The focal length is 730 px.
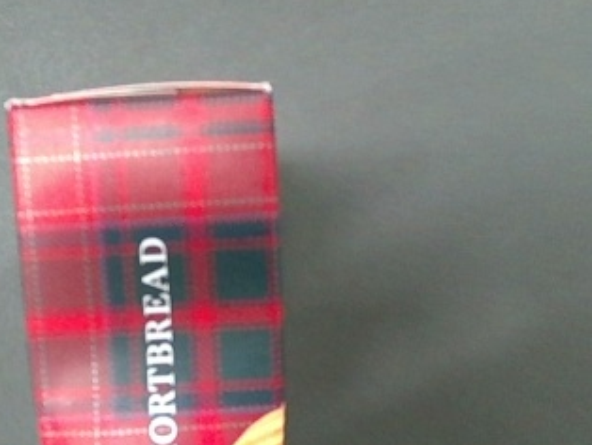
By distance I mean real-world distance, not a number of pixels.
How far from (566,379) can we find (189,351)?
7.56 inches

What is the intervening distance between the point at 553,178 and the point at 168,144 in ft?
0.608

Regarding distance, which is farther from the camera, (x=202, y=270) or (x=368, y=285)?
(x=368, y=285)

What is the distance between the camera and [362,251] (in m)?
0.256

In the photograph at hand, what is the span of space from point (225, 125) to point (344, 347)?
0.157 meters

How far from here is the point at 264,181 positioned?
0.115 meters

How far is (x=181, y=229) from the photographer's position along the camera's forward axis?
0.114 meters

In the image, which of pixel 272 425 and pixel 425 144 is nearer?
pixel 272 425

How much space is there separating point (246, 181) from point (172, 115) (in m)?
0.015

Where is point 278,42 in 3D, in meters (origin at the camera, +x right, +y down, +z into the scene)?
(-0.007, -0.059, 0.251)

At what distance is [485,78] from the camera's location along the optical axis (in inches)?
10.22

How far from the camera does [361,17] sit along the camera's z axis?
0.254m

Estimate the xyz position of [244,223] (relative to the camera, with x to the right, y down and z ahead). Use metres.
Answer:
(-0.008, 0.000, 0.115)

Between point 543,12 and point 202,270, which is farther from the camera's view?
point 543,12

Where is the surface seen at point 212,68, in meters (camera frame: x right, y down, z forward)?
(-0.028, -0.051, 0.248)

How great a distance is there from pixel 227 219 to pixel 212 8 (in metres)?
0.151

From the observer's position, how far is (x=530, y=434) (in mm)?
265

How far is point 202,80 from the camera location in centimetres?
24.8

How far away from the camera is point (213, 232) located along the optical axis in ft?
0.376

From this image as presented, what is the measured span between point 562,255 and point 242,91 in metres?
0.185

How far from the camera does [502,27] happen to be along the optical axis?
26.0cm
